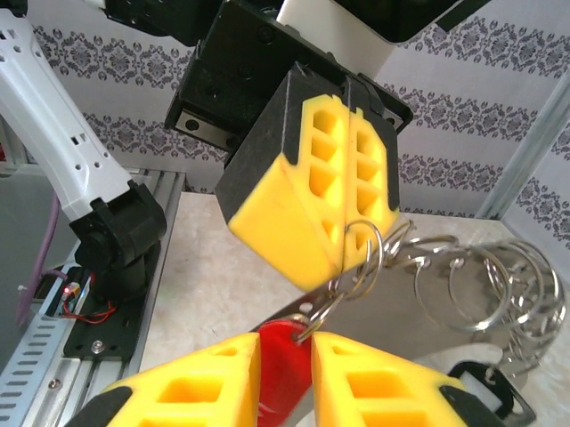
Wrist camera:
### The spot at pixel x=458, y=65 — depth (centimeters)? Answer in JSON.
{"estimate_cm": 64.3}

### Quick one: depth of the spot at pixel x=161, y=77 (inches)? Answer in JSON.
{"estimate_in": 23.7}

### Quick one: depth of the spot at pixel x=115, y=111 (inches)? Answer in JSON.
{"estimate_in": 24.8}

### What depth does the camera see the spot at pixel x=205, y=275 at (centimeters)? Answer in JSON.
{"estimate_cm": 50.5}

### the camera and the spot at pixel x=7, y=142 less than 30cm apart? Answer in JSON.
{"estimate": false}

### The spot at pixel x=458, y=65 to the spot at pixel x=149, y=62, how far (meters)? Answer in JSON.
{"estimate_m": 0.553}

